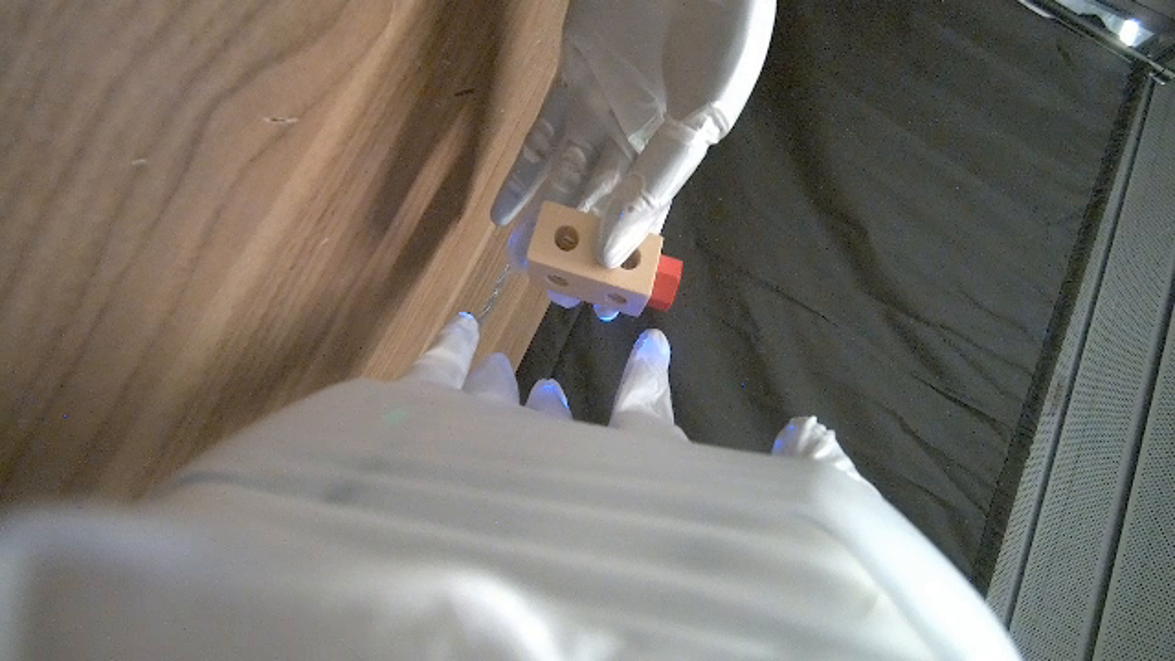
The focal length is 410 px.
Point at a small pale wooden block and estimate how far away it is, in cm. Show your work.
Position in the image: (564, 267)
Edge pixels: (531, 239), (653, 278)
Apparent size = √((653 − 531)² + (278 − 239)²) = 128 px
Actual size ≈ 6.1 cm
Distance from the camera = focal length × actual size ÷ apparent size = 410 × 6.1 ÷ 128 = 19.5 cm
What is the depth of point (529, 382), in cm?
66.9
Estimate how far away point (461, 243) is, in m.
0.31
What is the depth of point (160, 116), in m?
0.12
